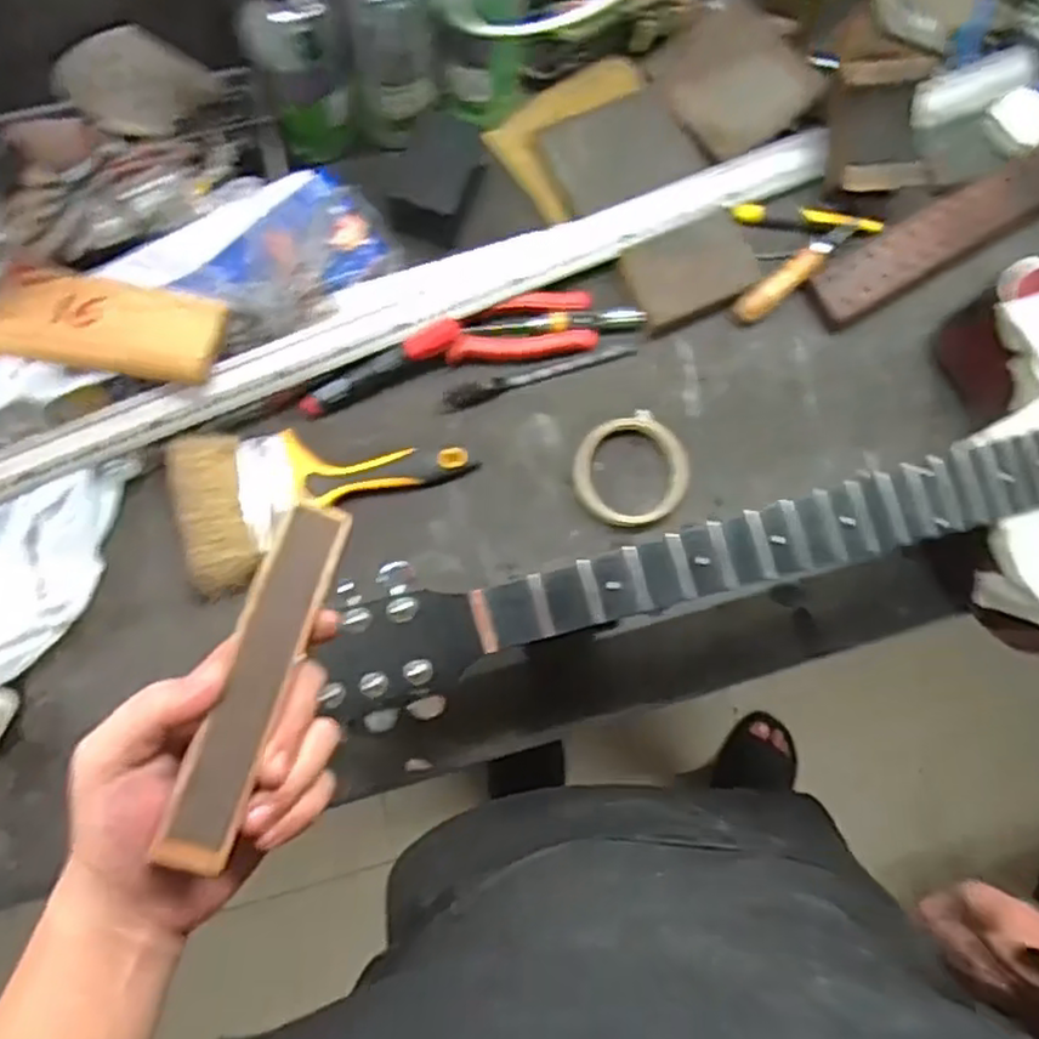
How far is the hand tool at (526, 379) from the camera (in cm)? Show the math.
Edges: (443, 405), (635, 345)
True size parallel to the image plane ≈ 16.4 cm
Apparent size = √((635 - 443)² + (405 - 345)²) = 201 px
Focal length ≈ 830 px
Distance = focal length · true size / apparent size = 830 · 16.4 / 201 = 67.7 cm
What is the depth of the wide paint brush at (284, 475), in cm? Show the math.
Edges: (193, 587), (464, 447)
True size parallel to the image plane ≈ 23.7 cm
Apparent size = √((464 - 193)² + (587 - 447)²) = 305 px
Distance = focal length · true size / apparent size = 830 · 23.7 / 305 = 64.5 cm
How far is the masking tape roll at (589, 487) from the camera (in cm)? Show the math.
Edges: (636, 410), (636, 530)
True size parallel to the image plane ≈ 9.7 cm
Apparent size = 530 - 410 = 120 px
Distance = focal length · true size / apparent size = 830 · 9.7 / 120 = 67.1 cm
